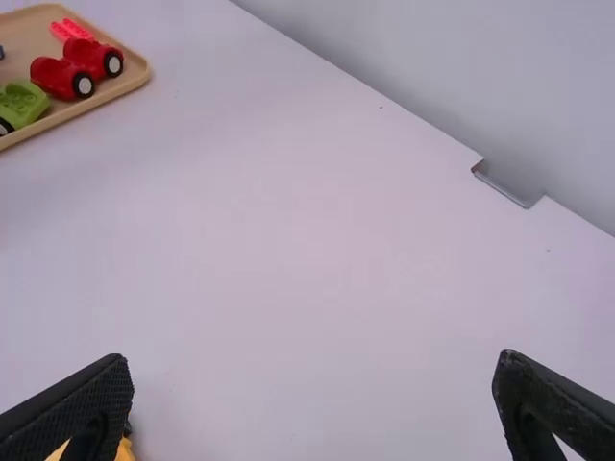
How far left/right must the TCP travel to sit in line with the dark wheel seen at (7, 129)? A rough figure will do. -> left by 30 centimeters
